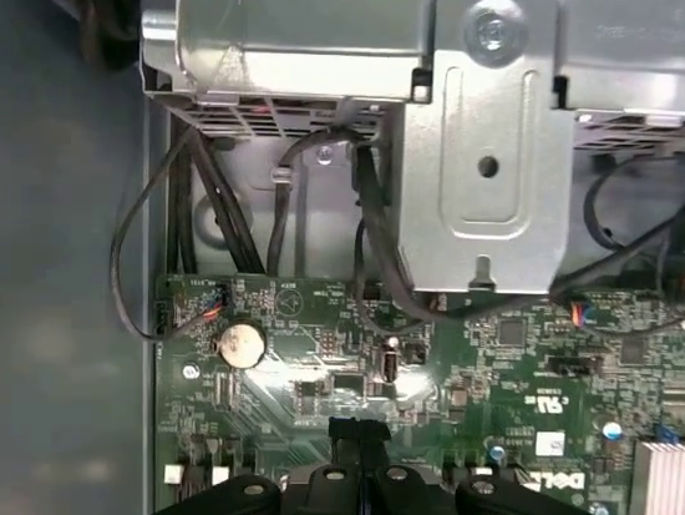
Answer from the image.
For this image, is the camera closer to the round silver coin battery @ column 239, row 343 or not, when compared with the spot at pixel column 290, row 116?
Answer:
nope
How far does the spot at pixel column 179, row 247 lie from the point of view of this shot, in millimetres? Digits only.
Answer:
235
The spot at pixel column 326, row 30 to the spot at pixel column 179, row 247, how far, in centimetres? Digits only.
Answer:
13.7
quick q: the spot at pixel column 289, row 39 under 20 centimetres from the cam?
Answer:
yep
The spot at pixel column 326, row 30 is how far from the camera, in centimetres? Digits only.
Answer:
13.5
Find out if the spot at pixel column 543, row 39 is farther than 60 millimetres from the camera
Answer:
yep
